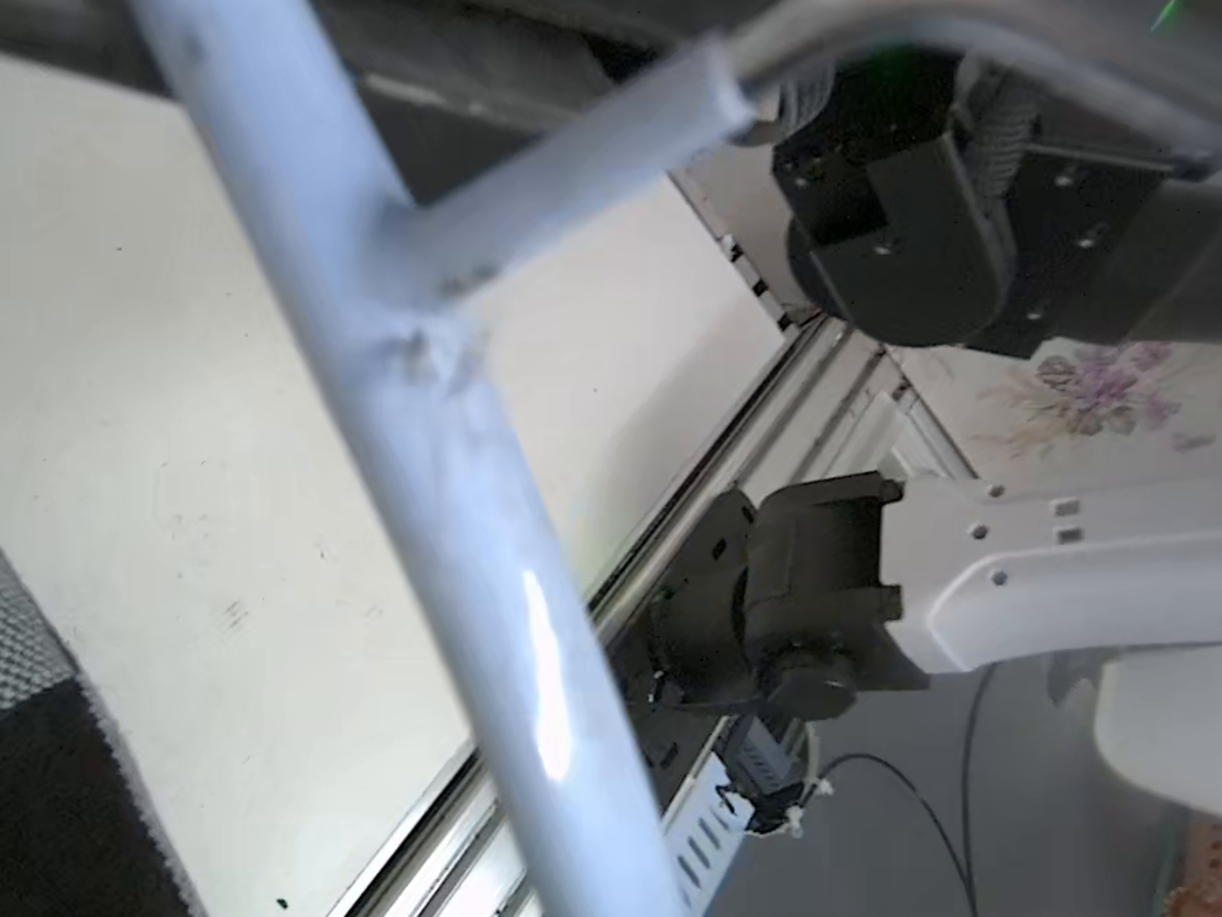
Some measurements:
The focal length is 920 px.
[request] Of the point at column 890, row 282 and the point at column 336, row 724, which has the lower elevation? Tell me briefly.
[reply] It's the point at column 336, row 724.
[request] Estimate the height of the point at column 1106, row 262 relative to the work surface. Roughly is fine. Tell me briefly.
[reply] It's 31 centimetres up.
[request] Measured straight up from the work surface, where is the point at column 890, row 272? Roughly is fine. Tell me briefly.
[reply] Its height is 29 centimetres.
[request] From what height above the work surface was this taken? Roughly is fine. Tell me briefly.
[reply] It's 38 centimetres up.
